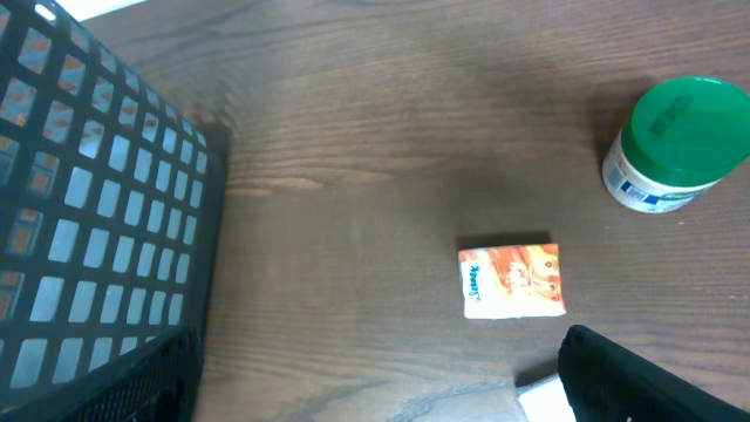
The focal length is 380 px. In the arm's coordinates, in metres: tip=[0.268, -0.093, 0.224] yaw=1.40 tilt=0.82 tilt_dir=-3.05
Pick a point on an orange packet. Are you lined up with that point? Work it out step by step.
Orange packet: at (511, 283)
Going straight down, the gripper lands at: (453, 343)
Offset right in the image ≈ 0.047 m
Offset up in the image ≈ 0.044 m
Image right, in the arm's axes = (cos(yaw), sin(yaw)) = (cos(1.40), sin(1.40)) = (0.170, 0.985)
Image up, in the arm's axes = (-sin(yaw), cos(yaw)) = (-0.985, 0.170)
Move = offset right * image right + offset up * image up = 0.047 * (0.170, 0.985) + 0.044 * (-0.985, 0.170) = (-0.035, 0.054) m
Goal = tip + move = (0.268, -0.093) + (-0.035, 0.054) = (0.233, -0.039) m
Distance to move = sqrt((-0.035)^2 + 0.054^2) = 0.064 m
Lined up (within 0.02 m)? 0.064 >= 0.02, so no
